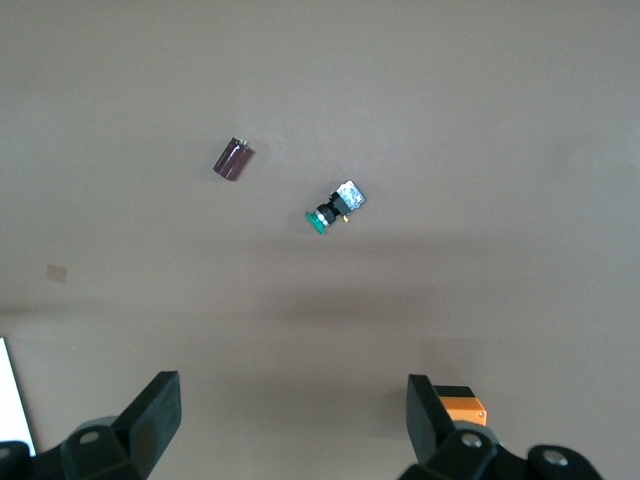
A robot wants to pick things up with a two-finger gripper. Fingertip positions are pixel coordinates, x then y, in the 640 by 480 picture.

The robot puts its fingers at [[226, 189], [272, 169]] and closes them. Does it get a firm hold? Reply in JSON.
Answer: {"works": false, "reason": "slips"}

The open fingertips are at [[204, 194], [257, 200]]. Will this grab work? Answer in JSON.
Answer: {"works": false, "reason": "misses"}

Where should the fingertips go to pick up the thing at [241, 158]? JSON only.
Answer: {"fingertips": [[219, 148], [250, 170]]}

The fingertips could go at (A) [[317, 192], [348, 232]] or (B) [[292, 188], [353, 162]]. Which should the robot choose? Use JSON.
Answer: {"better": "A", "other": "misses"}

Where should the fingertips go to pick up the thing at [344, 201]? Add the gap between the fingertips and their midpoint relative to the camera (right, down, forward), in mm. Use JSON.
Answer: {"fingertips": [[323, 191], [351, 226]], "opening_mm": 61, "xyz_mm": [20, -45, 530]}

